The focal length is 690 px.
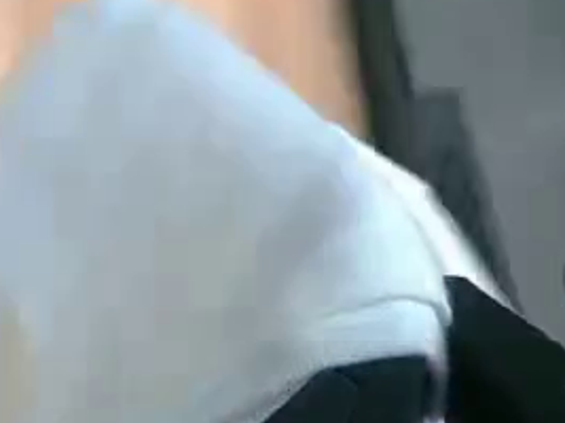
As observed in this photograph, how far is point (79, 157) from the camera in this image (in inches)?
5.93

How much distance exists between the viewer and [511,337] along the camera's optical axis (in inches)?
3.12

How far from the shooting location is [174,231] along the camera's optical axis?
0.123 m

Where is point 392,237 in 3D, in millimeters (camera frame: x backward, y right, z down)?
(-95, 16, 4)

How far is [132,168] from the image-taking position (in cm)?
13.8

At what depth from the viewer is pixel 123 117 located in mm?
146

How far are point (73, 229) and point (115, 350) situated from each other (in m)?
0.031

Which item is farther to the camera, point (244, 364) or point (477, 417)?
point (244, 364)

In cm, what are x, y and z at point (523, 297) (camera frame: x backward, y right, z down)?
(-172.2, 62.4, 22.1)

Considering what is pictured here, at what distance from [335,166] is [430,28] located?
1778 millimetres

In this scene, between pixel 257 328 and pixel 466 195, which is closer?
pixel 257 328

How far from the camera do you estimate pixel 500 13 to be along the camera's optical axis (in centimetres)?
201.0

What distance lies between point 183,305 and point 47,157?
0.063m

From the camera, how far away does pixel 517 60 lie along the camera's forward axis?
2003 millimetres

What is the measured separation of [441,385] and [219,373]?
0.034 meters

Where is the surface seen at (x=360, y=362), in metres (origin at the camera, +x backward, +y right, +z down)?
(-0.074, 0.009, 0.016)

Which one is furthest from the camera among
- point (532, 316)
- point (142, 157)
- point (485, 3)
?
point (485, 3)

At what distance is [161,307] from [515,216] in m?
1.792

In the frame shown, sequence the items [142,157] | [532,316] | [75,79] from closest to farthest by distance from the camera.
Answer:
[142,157] → [75,79] → [532,316]

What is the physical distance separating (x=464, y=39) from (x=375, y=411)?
1929 mm

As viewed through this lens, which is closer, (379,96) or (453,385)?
(453,385)

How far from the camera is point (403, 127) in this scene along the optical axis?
37.8cm

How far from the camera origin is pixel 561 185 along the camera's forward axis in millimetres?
1968
